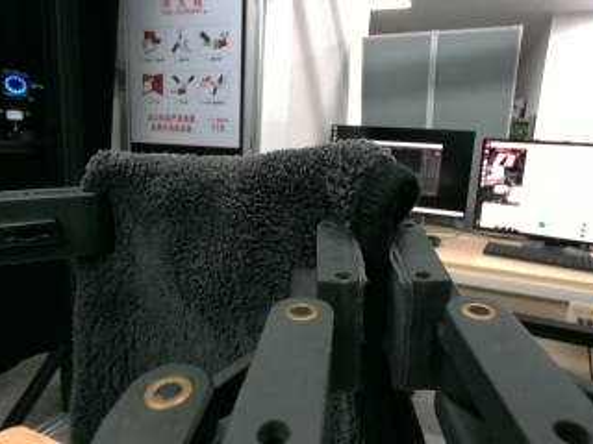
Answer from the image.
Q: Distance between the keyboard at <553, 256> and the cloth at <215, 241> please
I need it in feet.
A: 4.8
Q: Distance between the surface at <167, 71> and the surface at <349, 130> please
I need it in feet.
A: 2.6
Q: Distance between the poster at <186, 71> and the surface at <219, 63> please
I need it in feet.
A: 0.5
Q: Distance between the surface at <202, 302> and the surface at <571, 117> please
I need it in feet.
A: 12.7
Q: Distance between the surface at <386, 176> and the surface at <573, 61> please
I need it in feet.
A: 12.8
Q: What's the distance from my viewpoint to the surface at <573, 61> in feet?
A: 10.0
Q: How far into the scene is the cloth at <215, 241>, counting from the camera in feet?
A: 0.5
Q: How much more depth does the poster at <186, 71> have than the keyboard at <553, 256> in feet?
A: 0.8
